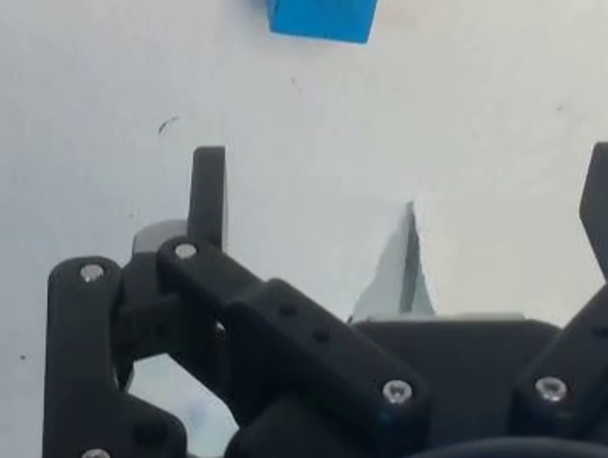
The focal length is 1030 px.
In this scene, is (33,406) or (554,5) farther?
(33,406)

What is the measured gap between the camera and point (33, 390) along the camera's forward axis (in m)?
0.72

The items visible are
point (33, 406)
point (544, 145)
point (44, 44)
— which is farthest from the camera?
point (33, 406)

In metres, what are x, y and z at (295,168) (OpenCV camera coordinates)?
(-0.005, -0.036, 0.621)

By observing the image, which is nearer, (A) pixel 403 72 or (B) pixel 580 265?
(A) pixel 403 72

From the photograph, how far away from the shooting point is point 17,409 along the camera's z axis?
2.392 ft

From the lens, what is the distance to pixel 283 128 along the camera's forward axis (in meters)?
0.60

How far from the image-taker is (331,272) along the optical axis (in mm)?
668

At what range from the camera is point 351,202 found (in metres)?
0.64

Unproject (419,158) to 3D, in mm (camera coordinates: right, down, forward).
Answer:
(69, -42, 621)

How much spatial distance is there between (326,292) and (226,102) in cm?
15.3

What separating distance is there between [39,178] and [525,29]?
29.1 cm

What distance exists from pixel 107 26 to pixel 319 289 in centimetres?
21.8

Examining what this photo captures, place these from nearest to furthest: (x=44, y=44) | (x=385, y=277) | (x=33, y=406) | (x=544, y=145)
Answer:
(x=44, y=44), (x=544, y=145), (x=385, y=277), (x=33, y=406)

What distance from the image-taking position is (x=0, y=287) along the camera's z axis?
663 millimetres

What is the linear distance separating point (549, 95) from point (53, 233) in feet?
1.01

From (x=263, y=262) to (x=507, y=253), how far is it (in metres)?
0.16

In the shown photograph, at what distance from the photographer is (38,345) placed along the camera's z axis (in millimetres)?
695

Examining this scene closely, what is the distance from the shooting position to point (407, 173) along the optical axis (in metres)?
0.63

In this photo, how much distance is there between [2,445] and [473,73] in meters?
0.43

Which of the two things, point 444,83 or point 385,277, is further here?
point 385,277

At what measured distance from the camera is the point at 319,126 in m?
0.60

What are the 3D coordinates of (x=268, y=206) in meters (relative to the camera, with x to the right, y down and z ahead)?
(-0.022, -0.014, 0.636)
